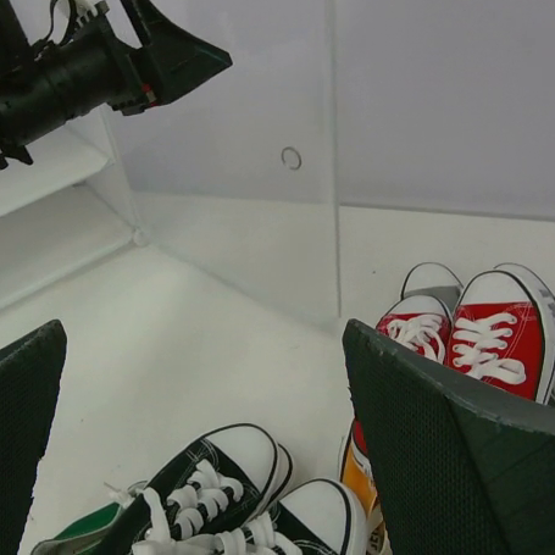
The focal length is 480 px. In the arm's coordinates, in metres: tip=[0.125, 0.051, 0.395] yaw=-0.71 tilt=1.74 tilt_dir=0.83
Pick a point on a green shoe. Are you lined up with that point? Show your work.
Green shoe: at (96, 523)
Going straight down, the gripper lands: below the image
Offset right in the image ≈ -0.161 m
Offset up in the image ≈ 0.084 m
Image right, in the arm's axes = (cos(yaw), sin(yaw)) = (cos(-0.71), sin(-0.71)) = (0.758, -0.652)
Image up, in the arm's axes = (-sin(yaw), cos(yaw)) = (0.652, 0.758)
Move = offset right × image right + offset up × image up = -0.161 × (0.758, -0.652) + 0.084 × (0.652, 0.758) = (-0.067, 0.169) m
New position = tip + move = (0.125, 0.051) + (-0.067, 0.169) = (0.058, 0.220) m
Distance to move = √((-0.067)² + 0.169²) = 0.182 m
Lined up (within 0.02 m)? 0.182 ≥ 0.02, so no
